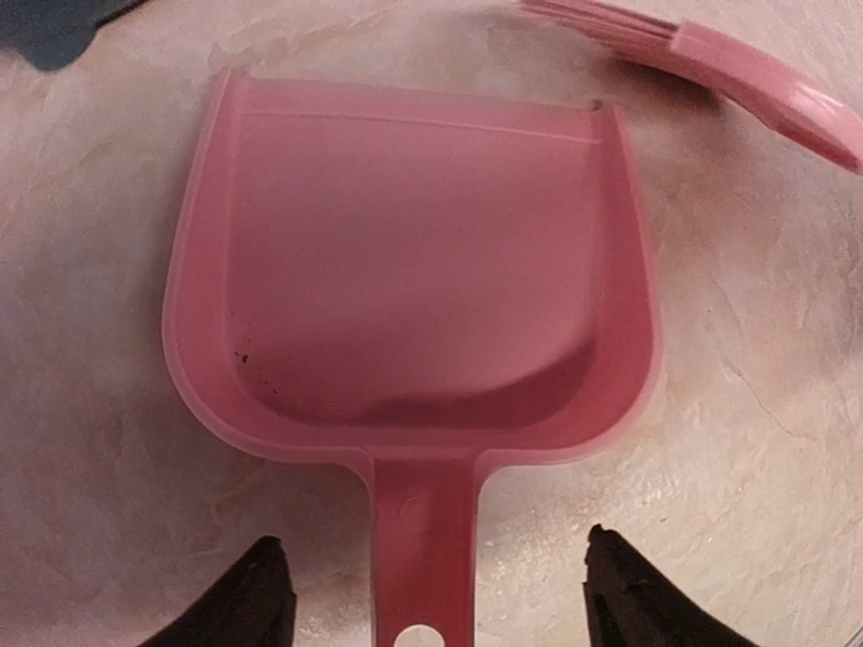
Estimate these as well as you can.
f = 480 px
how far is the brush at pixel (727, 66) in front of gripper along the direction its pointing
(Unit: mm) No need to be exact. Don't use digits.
Fifty-three millimetres.
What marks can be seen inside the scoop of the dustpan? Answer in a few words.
A few small dark specks
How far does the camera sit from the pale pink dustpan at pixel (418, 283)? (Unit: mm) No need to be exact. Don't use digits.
One hundred forty-nine millimetres.
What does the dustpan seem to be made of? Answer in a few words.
Plastic
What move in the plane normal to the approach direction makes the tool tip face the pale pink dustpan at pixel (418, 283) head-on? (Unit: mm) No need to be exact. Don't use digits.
Left five millimetres, then up thirty-three millimetres.
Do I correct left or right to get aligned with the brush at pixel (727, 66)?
Right.
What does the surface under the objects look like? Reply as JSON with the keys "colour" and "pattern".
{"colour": "beige", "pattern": "mottled, with faint veins"}
